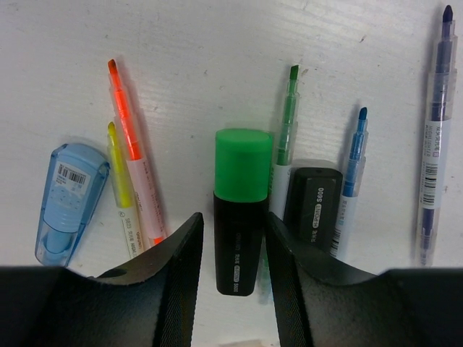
I'd like to know the distance between the orange-capped highlighter seen at [139, 168] and the green-capped highlighter seen at [243, 150]. Answer in inches. Round it. Spell it out.
Answer: two inches
Looking at the green-capped highlighter seen at [243, 150], how wide is it? Answer in inches. Round it. Spell it out.
Answer: one inch
What is the depth value of the blue-capped pen seen at [354, 165]? Answer in inches. Round it. Spell it out.
Answer: six inches
Estimate the camera's range to the green-capped highlighter seen at [243, 150]. Answer in inches. Round it. Spell it out.
Answer: five inches
